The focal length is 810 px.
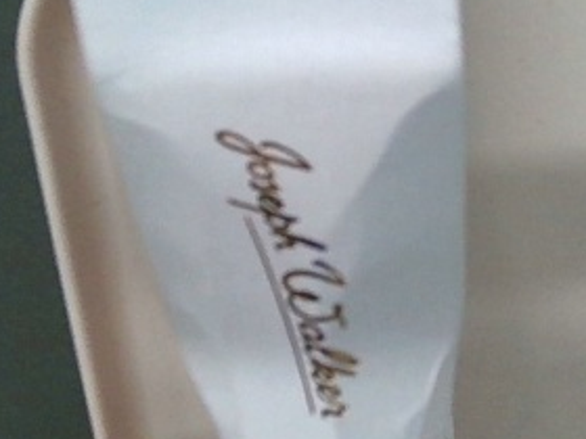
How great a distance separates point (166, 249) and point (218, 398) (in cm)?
1.8

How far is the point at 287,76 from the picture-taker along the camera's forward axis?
80mm

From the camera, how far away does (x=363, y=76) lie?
0.080m

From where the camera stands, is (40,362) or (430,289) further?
(40,362)

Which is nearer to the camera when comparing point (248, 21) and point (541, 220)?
point (248, 21)

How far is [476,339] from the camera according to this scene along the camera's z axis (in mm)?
188

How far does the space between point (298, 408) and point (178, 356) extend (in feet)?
0.340

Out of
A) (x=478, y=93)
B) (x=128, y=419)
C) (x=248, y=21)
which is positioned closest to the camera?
(x=248, y=21)

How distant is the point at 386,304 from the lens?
0.291ft

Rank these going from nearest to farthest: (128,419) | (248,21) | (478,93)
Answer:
(248,21) → (478,93) → (128,419)

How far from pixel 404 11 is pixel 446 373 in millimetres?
42

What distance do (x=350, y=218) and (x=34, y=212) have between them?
119 mm

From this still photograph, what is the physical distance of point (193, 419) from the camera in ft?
0.641

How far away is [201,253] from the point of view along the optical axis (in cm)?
8.7

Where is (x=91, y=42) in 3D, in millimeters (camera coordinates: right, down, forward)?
(-19, -17, 83)

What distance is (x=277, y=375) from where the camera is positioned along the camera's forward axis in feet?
0.296

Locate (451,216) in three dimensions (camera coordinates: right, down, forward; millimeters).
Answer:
(17, 0, 88)

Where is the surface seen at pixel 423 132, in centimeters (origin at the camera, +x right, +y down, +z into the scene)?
(1.4, -0.9, 8.3)

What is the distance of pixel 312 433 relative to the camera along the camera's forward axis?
9.2cm

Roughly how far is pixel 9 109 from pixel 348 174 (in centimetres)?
11.8

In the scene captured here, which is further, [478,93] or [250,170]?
[478,93]

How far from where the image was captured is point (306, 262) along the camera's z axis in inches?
3.39

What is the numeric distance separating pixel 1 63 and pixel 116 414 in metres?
0.080
